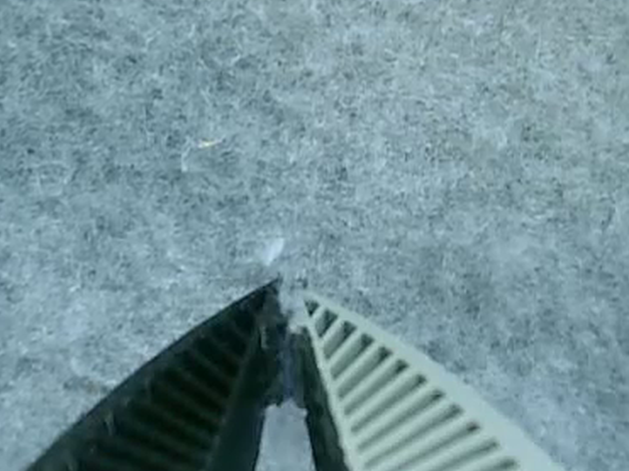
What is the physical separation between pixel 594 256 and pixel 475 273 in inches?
0.97

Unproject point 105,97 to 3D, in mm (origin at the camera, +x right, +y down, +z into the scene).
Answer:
(-43, -28, 156)

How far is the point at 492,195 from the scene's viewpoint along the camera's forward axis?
6.14 inches

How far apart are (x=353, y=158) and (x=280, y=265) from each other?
2.6 centimetres

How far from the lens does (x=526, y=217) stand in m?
0.156

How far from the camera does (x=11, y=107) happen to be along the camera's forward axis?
156 millimetres

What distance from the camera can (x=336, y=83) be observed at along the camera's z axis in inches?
6.12

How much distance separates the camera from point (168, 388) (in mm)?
106

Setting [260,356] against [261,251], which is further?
[261,251]

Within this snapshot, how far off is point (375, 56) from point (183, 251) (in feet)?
0.183

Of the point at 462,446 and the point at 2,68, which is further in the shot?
the point at 2,68

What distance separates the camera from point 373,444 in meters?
0.095

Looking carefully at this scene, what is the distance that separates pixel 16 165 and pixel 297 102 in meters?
0.058

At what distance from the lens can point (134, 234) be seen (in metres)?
0.156

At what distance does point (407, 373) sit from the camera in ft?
0.352

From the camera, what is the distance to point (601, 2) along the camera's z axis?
0.155 meters

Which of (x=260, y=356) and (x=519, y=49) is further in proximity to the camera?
(x=519, y=49)

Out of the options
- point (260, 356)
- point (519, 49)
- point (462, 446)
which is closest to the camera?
point (462, 446)

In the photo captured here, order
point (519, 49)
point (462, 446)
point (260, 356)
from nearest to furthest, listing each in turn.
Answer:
point (462, 446) → point (260, 356) → point (519, 49)

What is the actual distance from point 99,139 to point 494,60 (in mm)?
82

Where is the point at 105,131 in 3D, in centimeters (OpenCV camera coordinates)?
(-4.2, -2.1, 15.6)

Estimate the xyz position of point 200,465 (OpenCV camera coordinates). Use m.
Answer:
(-0.014, 0.027, 0.094)

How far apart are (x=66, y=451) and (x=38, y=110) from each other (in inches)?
3.39
